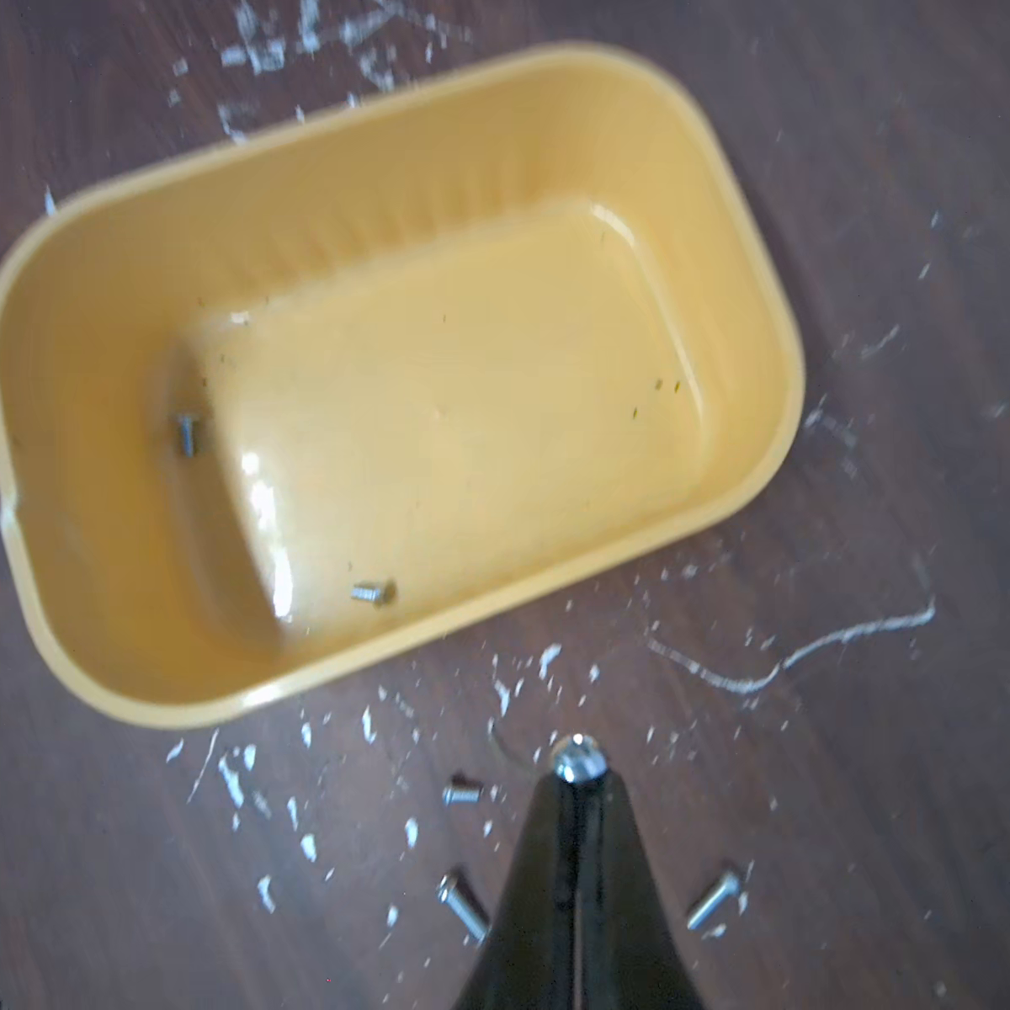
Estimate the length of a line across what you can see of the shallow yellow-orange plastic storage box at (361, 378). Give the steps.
Physical size ≈ 25.0 cm
Edge pixels: (1, 511), (757, 234)
Size in pixels = √((757 − 1)² + (511 − 234)²) = 805 px
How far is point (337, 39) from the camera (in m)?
0.271
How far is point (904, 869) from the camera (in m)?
0.223
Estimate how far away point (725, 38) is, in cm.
27.9
